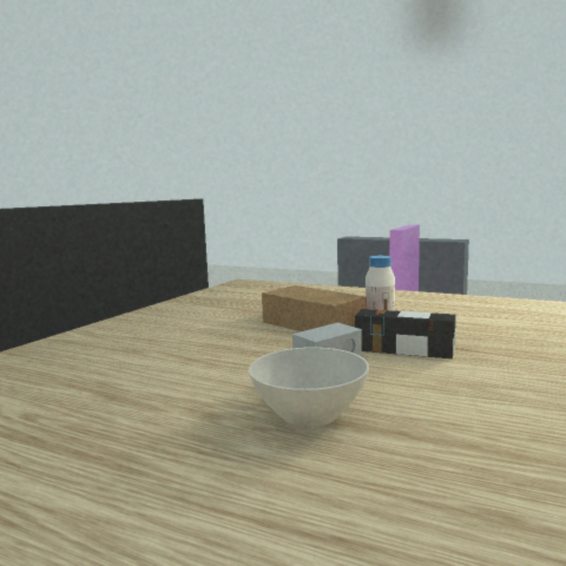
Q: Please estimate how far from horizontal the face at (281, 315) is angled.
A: approximately 90°
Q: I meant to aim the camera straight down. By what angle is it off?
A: approximately 79°
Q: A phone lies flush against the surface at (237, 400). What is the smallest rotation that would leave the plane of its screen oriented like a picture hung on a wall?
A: approximately 90°
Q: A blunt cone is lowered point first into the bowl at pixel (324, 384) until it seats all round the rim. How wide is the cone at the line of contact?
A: approximately 10.0 centimetres
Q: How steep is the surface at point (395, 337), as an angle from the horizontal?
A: approximately 90°
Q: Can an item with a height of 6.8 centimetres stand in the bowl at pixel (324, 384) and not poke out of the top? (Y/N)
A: N
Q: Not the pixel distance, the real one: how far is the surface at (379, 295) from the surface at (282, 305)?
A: approximately 13.8 centimetres
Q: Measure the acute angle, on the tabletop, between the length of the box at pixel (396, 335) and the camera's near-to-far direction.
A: approximately 68°
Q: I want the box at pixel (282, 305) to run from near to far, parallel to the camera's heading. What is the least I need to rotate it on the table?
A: approximately 45°
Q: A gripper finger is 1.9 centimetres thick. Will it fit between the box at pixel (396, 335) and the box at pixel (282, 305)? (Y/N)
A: Y
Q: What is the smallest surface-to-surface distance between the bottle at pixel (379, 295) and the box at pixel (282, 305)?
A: approximately 1.2 centimetres
